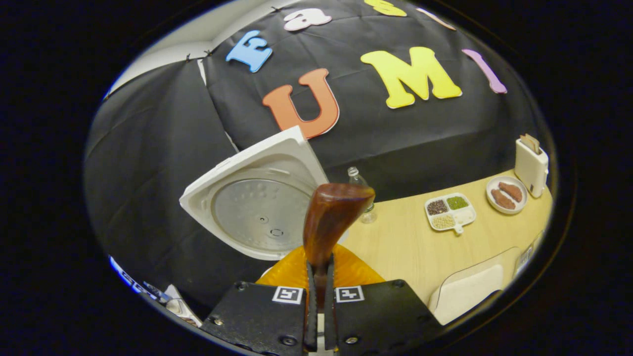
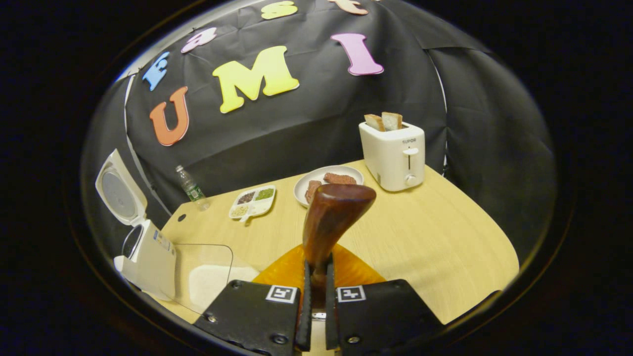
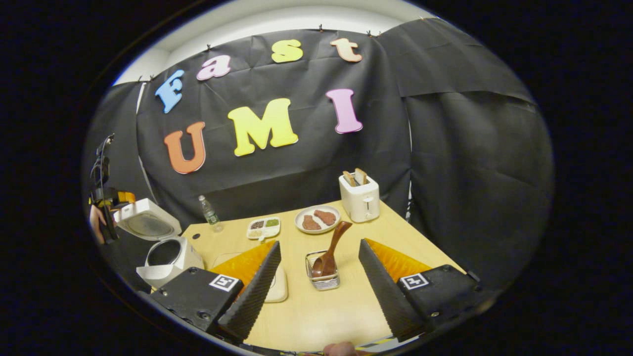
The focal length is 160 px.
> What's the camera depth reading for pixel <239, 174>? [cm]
77.6 centimeters.
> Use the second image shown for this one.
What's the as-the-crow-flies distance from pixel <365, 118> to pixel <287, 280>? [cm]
45.8 centimeters.
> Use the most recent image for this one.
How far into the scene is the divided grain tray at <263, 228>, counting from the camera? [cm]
64.6 centimeters.
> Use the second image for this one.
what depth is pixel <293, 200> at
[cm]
44.2 centimeters.
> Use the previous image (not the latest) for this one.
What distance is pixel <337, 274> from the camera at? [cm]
8.5 centimeters.
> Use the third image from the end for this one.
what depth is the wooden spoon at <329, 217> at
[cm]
7.9 centimeters.
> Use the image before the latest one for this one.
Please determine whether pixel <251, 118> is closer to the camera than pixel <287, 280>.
No.
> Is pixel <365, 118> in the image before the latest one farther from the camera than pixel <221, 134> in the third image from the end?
No.
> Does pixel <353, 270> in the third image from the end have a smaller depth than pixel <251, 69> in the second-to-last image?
Yes.
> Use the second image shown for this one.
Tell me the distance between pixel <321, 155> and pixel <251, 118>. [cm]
33.6 centimeters.
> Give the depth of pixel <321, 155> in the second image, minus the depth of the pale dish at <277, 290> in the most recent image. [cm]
32.1 centimeters.
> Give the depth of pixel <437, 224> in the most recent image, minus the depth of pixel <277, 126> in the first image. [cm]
15.8 centimeters.
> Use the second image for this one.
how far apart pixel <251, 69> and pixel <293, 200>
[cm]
62.6 centimeters.
